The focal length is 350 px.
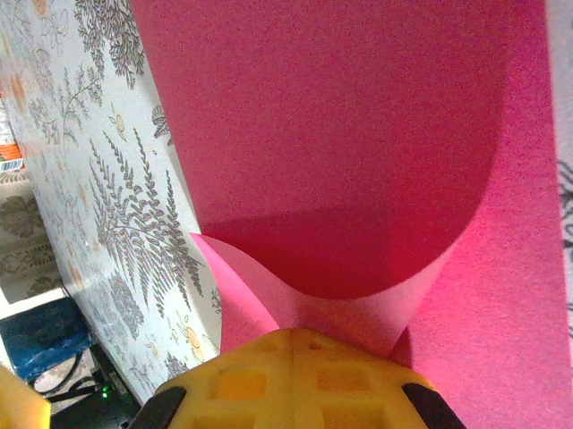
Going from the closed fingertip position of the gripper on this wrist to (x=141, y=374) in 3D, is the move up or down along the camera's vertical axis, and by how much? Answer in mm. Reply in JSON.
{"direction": "down", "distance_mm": 93}

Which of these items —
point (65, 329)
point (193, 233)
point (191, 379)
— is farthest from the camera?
point (65, 329)

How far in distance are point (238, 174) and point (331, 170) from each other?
0.103 ft

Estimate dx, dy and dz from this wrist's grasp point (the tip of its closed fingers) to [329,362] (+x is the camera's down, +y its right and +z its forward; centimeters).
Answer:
(-0.5, 0.7, -2.2)

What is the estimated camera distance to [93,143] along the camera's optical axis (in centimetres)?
18.9

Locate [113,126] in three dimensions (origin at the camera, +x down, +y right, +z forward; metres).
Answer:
(-0.040, -0.080, 0.157)

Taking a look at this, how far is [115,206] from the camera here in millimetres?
191

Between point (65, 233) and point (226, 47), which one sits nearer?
point (226, 47)

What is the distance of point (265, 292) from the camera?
9.6cm

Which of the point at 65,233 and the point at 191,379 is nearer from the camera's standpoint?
the point at 191,379

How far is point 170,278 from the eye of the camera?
157 mm

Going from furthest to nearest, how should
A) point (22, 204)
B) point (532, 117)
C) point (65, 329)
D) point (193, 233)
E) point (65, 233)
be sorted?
point (22, 204)
point (65, 329)
point (65, 233)
point (193, 233)
point (532, 117)

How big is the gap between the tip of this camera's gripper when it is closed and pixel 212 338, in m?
0.06

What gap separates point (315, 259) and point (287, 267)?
0.035 ft

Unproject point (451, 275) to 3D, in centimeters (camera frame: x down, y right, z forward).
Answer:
(1.0, 2.7, 5.7)

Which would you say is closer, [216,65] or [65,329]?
[216,65]

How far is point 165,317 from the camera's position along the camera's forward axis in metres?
0.18

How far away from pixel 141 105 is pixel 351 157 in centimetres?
9.6

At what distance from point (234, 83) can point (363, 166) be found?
0.04 metres

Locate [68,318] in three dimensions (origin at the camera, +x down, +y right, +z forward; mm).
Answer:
(142, -299, 468)

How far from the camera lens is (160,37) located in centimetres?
10.0

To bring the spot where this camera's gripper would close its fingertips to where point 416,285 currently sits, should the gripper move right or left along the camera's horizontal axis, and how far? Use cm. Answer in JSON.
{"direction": "right", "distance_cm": 2.2}

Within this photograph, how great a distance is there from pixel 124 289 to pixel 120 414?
0.655ft

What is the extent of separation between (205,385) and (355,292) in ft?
0.11

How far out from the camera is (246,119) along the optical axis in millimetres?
83

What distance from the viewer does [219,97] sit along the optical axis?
0.288 ft

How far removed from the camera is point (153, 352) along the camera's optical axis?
0.22 m
